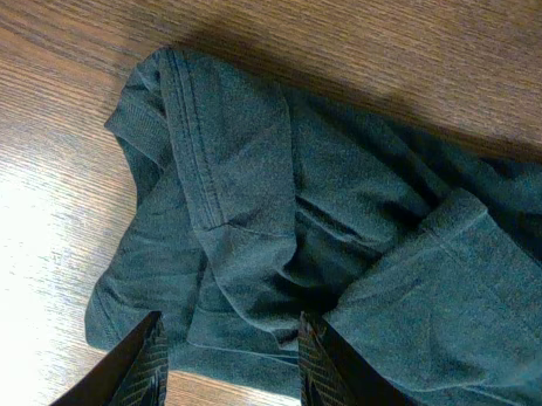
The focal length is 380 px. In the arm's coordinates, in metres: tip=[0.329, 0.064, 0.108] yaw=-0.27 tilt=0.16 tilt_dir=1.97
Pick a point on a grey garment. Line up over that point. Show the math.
Grey garment: at (316, 212)
Where the gripper would land: (252, 213)
Error right in the image ≈ 0.030 m
Error up in the image ≈ -0.002 m
Image right, in the arm's axes = (cos(yaw), sin(yaw)) = (cos(-0.27), sin(-0.27)) = (0.964, -0.267)
Image up, in the arm's axes = (-sin(yaw), cos(yaw)) = (0.267, 0.964)
Move = error right · image right + error up · image up = 0.030 · (0.964, -0.267) + (-0.002) · (0.267, 0.964) = (0.028, -0.010) m
New position = tip + move = (0.329, 0.064) + (0.028, -0.010) = (0.357, 0.054) m
Distance to move = √(0.028² + (-0.010)²) = 0.030 m
Already lined up (within 0.02 m)? 0.030 ≥ 0.02, so no
